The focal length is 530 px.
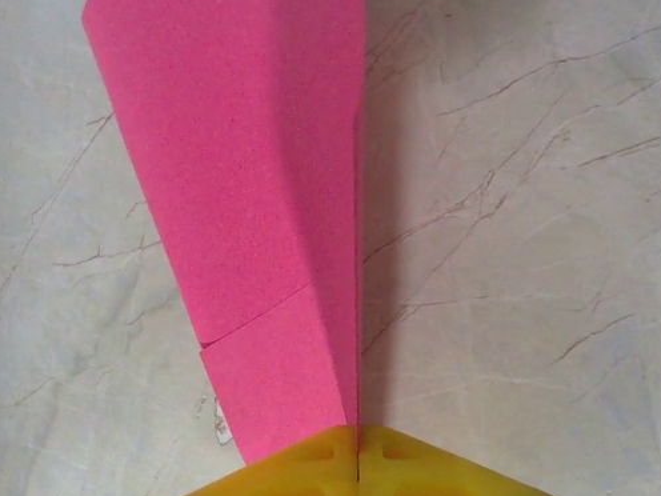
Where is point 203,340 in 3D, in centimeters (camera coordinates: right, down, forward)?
(-3.3, 2.4, 13.8)

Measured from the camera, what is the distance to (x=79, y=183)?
0.510 feet

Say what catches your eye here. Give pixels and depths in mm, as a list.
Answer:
- pale veined table (575,203): 113 mm
- paper plane (255,190): 129 mm

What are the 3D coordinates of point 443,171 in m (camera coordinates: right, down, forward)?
(0.027, -0.018, 0.123)

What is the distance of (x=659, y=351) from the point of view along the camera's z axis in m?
0.106

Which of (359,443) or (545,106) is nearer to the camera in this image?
(359,443)

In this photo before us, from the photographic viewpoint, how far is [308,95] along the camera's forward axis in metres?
0.128

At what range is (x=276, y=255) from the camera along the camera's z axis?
0.128 metres

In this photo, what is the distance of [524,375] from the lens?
0.114 meters

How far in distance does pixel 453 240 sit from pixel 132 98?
0.304ft

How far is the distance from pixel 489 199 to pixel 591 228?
2.3 cm

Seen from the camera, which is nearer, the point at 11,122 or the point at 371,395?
the point at 371,395

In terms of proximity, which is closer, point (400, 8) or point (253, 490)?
point (253, 490)

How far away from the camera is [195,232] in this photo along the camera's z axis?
0.445ft

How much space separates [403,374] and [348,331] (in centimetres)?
1.6

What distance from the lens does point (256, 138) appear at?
12.8cm

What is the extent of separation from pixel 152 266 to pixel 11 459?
0.243 feet

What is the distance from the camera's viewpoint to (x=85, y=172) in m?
0.155
